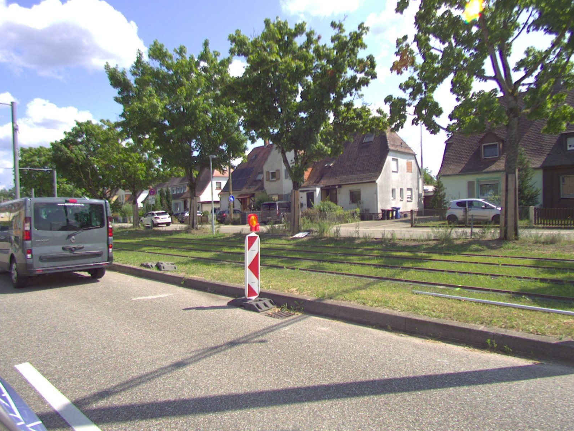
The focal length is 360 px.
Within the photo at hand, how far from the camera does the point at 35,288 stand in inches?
289

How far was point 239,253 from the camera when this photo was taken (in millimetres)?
13284

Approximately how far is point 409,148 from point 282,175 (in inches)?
520

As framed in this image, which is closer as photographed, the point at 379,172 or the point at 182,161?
the point at 182,161

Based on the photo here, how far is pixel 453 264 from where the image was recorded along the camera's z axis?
9.27 metres

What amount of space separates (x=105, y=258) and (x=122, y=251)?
379 millimetres

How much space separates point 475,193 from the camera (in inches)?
1001

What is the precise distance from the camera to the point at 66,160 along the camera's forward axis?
1484 inches

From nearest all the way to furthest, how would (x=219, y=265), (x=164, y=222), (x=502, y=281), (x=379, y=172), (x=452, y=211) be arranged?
(x=502, y=281), (x=219, y=265), (x=452, y=211), (x=379, y=172), (x=164, y=222)

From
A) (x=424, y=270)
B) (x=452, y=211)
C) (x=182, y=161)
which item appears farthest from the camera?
(x=182, y=161)

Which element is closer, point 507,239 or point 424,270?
point 424,270

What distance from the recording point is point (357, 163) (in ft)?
110

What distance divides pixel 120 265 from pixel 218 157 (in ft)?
58.1

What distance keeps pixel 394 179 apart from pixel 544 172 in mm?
11874

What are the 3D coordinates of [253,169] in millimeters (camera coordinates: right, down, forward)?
(-4161, -5640, 45199)

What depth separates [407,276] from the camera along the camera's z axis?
314 inches

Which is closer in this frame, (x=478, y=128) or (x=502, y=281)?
(x=502, y=281)

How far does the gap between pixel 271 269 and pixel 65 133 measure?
125ft

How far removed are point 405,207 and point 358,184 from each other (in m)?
5.78

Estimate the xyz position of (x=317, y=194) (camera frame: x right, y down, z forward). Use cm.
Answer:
(290, -194, 3354)

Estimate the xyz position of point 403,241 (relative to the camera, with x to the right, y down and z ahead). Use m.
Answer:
(4.65, 1.00, 14.23)

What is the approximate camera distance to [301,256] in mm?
11892

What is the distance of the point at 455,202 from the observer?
72.6 ft
